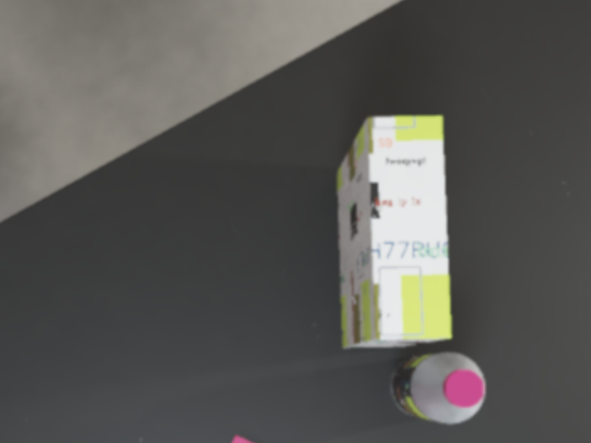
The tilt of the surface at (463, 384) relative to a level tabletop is 0 deg.
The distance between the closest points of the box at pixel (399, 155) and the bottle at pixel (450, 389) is 13 millimetres.
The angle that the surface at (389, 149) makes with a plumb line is 90 deg.
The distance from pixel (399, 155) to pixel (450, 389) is 187 millimetres.
